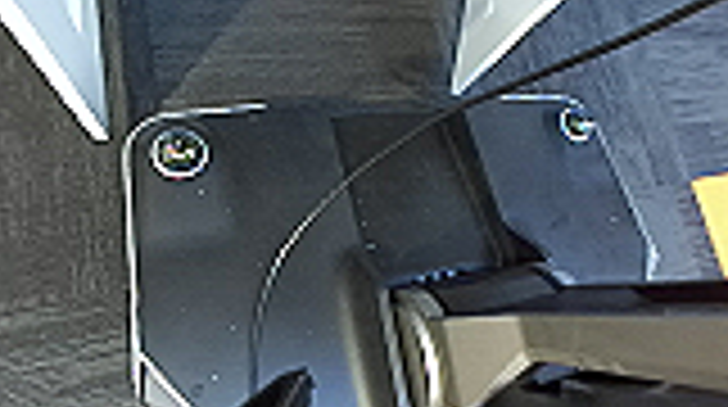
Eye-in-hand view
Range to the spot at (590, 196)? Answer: About 23.3 inches from the camera.
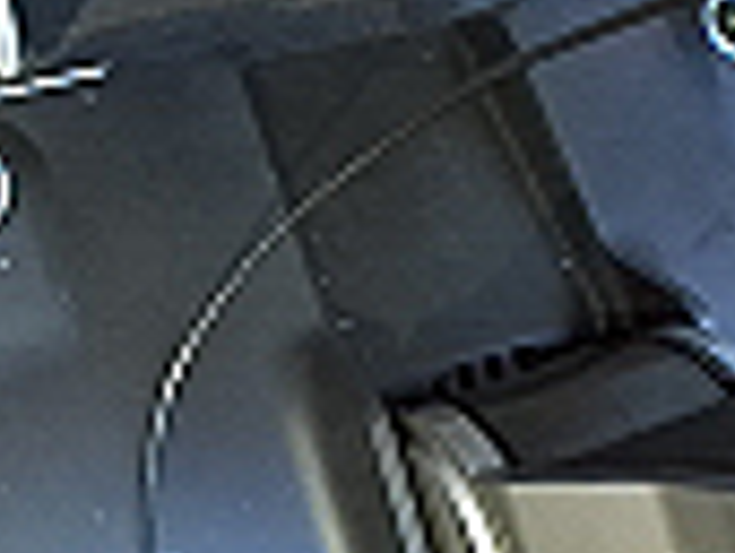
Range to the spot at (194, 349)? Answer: About 16.7 inches from the camera.
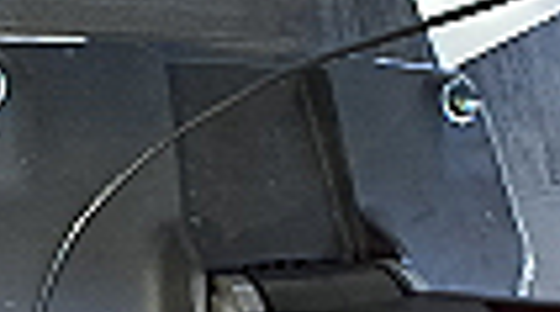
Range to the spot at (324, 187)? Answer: About 21.9 inches from the camera.
